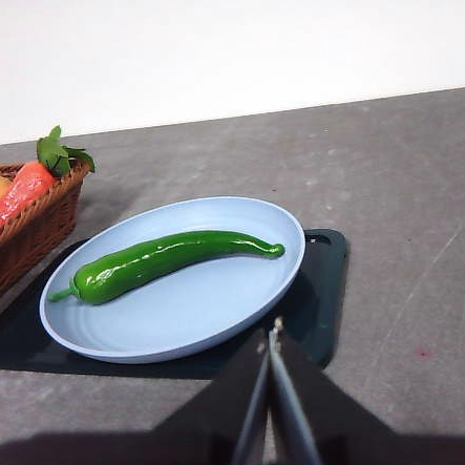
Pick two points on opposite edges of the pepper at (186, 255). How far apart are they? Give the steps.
Actual span: about 14.7 cm
Edges: (68, 286), (256, 237)
Span in pixels = sqrt((256 - 68)^2 + (286 - 237)^2) = 194 px
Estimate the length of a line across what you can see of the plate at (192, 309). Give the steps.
Actual span: about 18.7 cm
Edges: (43, 324), (303, 238)
Span in pixels = sqrt((303 - 43)^2 + (324 - 238)^2) = 274 px
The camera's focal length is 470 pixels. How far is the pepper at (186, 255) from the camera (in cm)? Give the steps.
Depth = focal length * actual span / span in pixels = 470 * 14.7 / 194 = 35.6 cm
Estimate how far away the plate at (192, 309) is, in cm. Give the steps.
Depth = focal length * actual span / span in pixels = 470 * 18.7 / 274 = 32.1 cm
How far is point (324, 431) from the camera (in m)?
0.078
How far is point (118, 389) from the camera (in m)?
0.297
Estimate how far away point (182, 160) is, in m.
0.637
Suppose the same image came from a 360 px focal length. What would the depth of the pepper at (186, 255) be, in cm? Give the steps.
Depth = focal length * actual span / span in pixels = 360 * 14.7 / 194 = 27.3 cm
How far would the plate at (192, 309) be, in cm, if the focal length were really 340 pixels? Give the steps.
Depth = focal length * actual span / span in pixels = 340 * 18.7 / 274 = 23.2 cm
